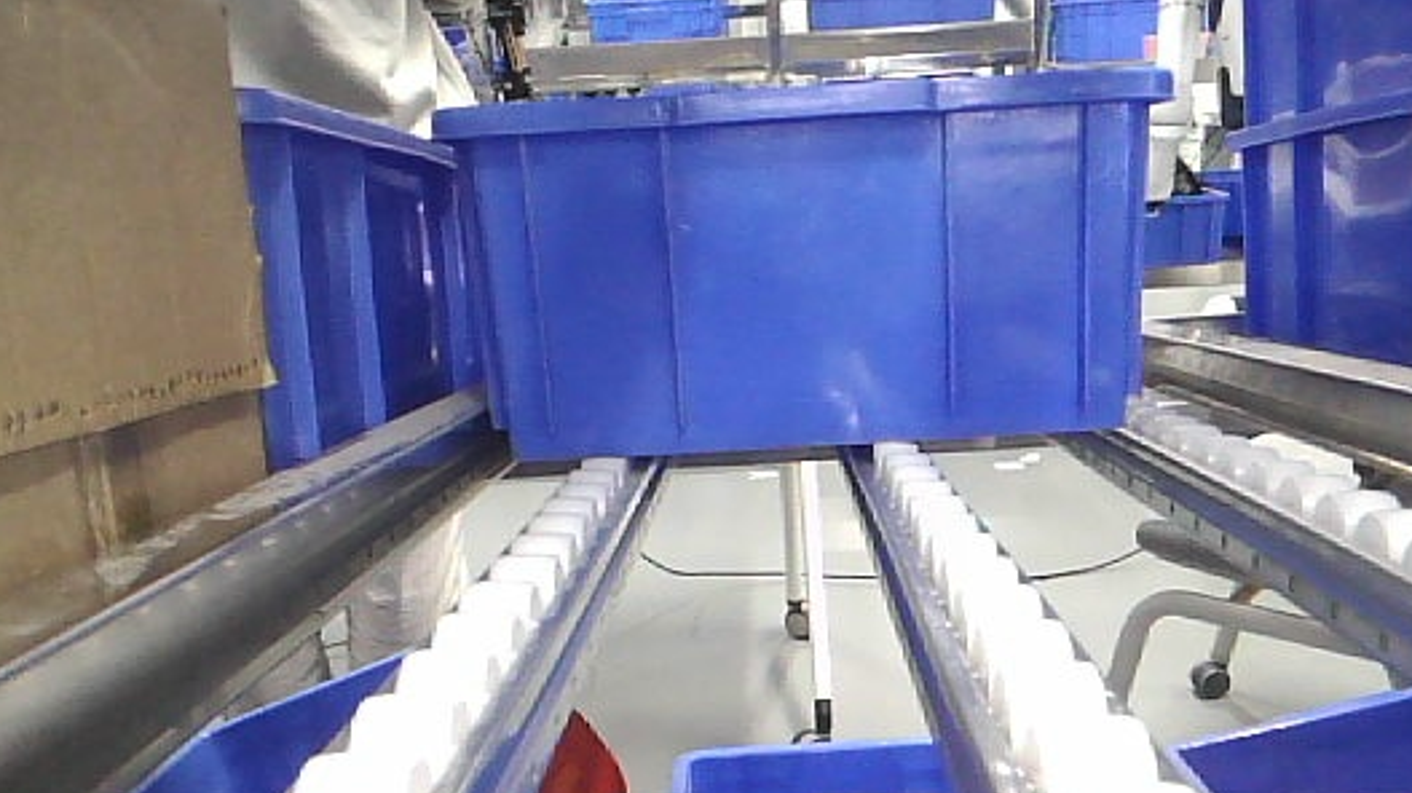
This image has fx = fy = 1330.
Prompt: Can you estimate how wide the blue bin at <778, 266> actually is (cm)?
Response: 17.4 cm.

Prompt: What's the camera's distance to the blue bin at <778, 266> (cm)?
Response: 67.1 cm.

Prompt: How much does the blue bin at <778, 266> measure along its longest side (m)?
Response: 0.330 m.

